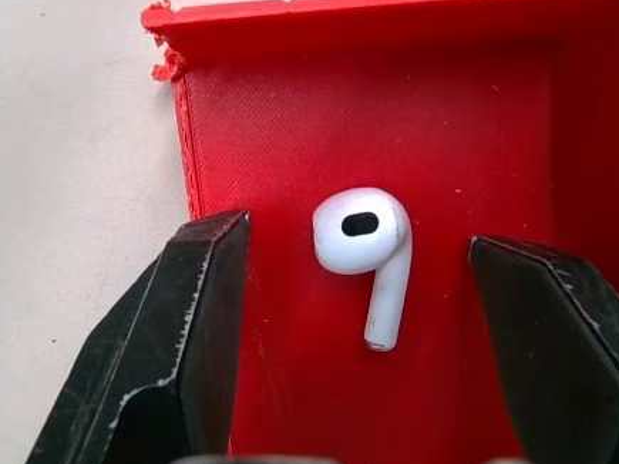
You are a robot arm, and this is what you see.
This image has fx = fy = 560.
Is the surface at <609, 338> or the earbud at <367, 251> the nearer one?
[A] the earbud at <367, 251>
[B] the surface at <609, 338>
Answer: B
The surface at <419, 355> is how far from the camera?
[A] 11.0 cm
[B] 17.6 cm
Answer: A
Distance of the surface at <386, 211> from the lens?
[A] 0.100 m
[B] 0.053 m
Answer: A
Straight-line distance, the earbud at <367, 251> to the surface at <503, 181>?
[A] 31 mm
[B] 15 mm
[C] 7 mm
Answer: A
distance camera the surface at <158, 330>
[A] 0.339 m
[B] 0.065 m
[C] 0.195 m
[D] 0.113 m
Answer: B
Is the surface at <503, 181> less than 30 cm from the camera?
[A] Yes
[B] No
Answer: A
